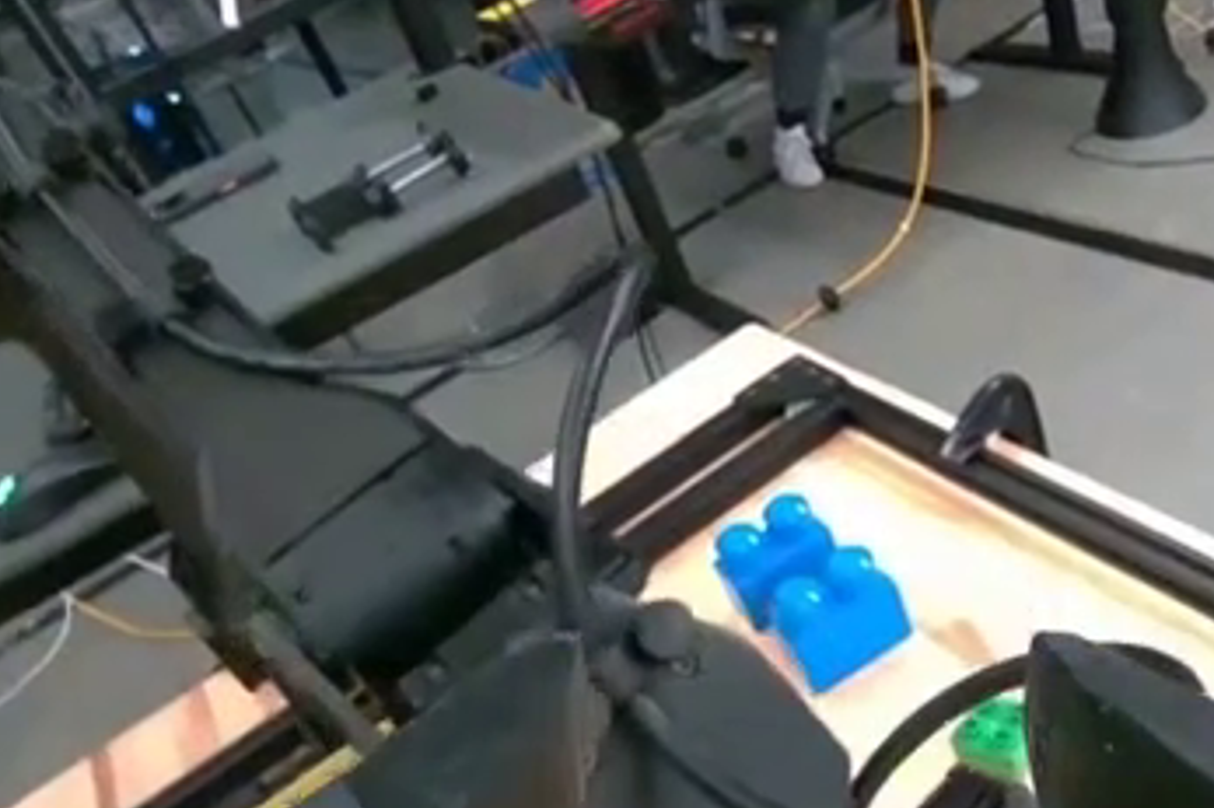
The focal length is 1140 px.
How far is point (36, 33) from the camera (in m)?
3.003
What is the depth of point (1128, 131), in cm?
293.0
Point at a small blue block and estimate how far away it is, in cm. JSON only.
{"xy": [844, 620], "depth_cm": 58.2}
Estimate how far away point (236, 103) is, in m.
3.479
